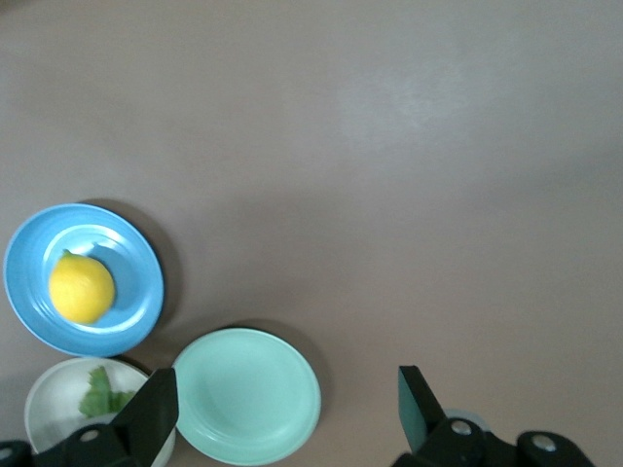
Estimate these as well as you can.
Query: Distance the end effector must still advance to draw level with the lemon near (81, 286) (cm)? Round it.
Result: 26 cm
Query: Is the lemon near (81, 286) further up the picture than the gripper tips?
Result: Yes
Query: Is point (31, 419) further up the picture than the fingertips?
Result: No
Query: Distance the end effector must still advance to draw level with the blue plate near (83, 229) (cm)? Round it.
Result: 31 cm
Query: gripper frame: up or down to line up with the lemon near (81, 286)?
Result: Down
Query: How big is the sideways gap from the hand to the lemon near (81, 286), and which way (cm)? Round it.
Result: Left: 25 cm
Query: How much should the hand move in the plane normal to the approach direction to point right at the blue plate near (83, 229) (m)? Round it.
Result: Left: 0.27 m, then up: 0.03 m
